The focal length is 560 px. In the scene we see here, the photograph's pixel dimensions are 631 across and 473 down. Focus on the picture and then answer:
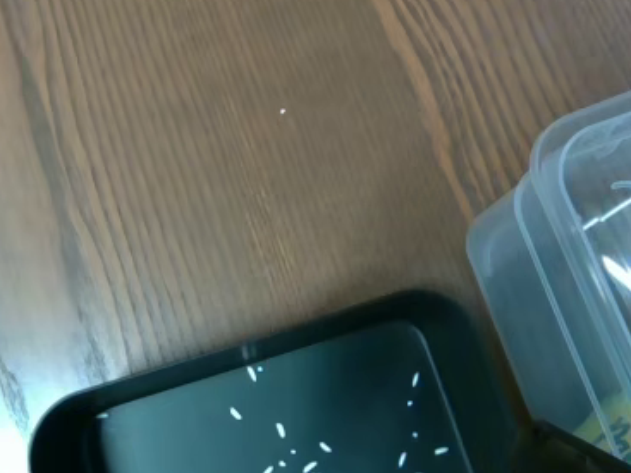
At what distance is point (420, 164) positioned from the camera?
11.55 inches

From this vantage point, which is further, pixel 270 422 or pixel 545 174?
pixel 270 422

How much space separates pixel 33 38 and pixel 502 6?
0.253m

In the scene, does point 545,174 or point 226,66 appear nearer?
point 545,174

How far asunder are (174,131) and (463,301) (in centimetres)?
16.7

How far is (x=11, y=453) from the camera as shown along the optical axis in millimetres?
238

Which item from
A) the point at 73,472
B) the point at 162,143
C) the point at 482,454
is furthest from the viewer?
the point at 162,143

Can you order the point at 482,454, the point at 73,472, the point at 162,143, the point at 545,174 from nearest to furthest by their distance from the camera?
the point at 545,174 → the point at 73,472 → the point at 482,454 → the point at 162,143

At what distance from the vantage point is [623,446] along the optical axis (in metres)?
0.196

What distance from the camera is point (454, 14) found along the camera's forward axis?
0.315 metres

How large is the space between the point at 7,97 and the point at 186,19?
10.3 cm

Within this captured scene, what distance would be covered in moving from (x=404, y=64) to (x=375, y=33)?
0.023m

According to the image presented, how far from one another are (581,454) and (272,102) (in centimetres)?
24.1

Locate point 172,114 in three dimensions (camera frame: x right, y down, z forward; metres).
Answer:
(-0.074, -0.063, 0.284)

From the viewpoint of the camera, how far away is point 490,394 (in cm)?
25.0

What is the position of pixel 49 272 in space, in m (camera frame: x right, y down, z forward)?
(-0.130, 0.018, 0.259)

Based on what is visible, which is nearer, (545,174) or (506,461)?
(545,174)

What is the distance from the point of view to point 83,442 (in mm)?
241

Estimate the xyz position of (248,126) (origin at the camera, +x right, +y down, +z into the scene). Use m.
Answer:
(-0.035, -0.056, 0.287)

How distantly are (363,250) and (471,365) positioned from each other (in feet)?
0.237

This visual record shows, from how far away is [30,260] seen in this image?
10.19 inches

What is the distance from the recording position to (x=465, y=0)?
0.317 metres

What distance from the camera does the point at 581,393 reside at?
0.210 m
